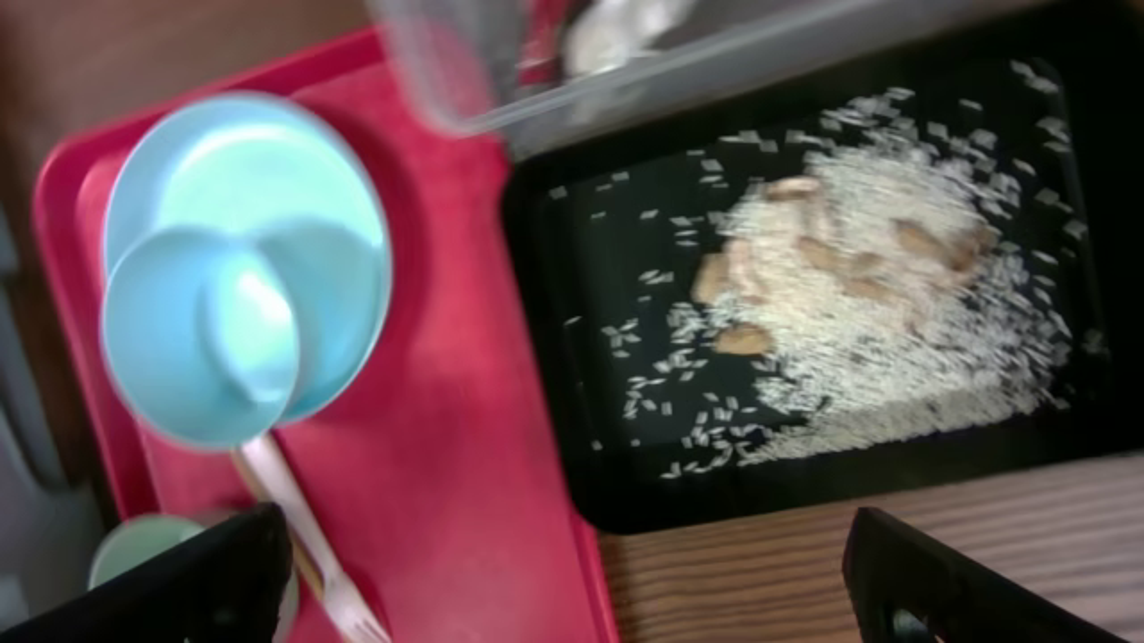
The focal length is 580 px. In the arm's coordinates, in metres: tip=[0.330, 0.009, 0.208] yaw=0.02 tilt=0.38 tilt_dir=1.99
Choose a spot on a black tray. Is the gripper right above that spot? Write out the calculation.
Black tray: pixel (581, 250)
Going straight down, the gripper lands at: (631, 352)
Error right in the picture ≈ -0.027 m
Error up in the picture ≈ 0.054 m
Picture right, in the arm's axes = (cos(yaw), sin(yaw)) = (cos(0.02), sin(0.02)) = (1.000, 0.020)
Picture up, in the arm's axes = (-sin(yaw), cos(yaw)) = (-0.020, 1.000)
Move = error right * picture right + error up * picture up = -0.027 * (1.000, 0.020) + 0.054 * (-0.020, 1.000) = (-0.028, 0.053) m
Target = tip + move = (0.330, 0.009) + (-0.028, 0.053) = (0.302, 0.062) m
Length of the move = sqrt((-0.028)^2 + 0.053^2) = 0.060 m
Lined up (within 0.02 m)? 0.060 >= 0.02, so no
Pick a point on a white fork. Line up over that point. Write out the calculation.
White fork: pixel (347, 609)
Going straight down, the gripper lands at: (631, 352)
Error right in the picture ≈ -0.169 m
Error up in the picture ≈ -0.163 m
Picture right, in the arm's axes = (cos(yaw), sin(yaw)) = (cos(0.02), sin(0.02)) = (1.000, 0.020)
Picture up, in the arm's axes = (-sin(yaw), cos(yaw)) = (-0.020, 1.000)
Move = error right * picture right + error up * picture up = -0.169 * (1.000, 0.020) + (-0.163) * (-0.020, 1.000) = (-0.166, -0.166) m
Target = tip + move = (0.330, 0.009) + (-0.166, -0.166) = (0.164, -0.157) m
Length of the move = sqrt((-0.166)^2 + (-0.166)^2) = 0.235 m
Lined up before the move (within 0.02 m)? 0.235 >= 0.02, so no
